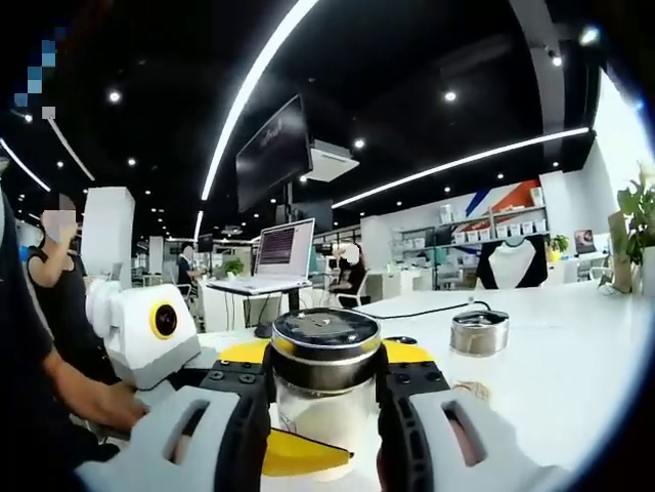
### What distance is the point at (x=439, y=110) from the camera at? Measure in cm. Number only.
232.4

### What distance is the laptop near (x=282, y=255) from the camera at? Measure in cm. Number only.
87.1

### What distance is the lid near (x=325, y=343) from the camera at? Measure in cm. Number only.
8.3

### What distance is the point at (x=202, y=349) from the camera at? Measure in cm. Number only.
14.8

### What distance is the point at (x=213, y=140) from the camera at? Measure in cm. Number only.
281.5

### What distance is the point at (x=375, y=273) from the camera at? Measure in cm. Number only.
384.0

